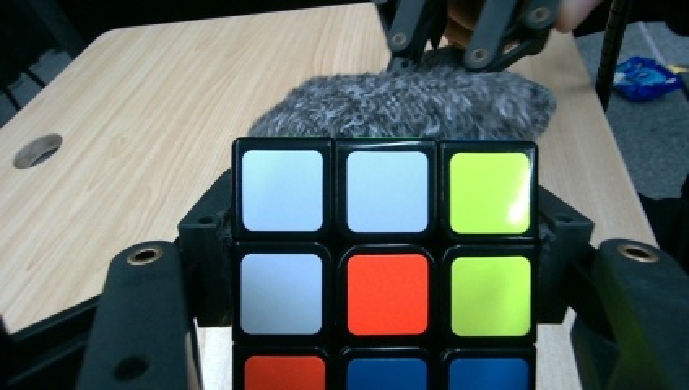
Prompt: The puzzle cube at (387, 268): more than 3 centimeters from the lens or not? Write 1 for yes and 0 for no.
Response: 1

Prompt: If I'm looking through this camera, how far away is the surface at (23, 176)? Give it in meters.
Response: Roughly 0.336 meters from the viewpoint.

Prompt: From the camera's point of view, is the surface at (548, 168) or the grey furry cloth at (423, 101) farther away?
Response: Looks like the surface at (548, 168).

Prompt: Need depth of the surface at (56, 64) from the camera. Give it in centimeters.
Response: Close to 200.5 centimeters.

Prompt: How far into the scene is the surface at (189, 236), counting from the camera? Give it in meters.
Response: I'd say 0.073 meters.

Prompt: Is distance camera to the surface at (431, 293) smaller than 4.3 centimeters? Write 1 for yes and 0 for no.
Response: 0

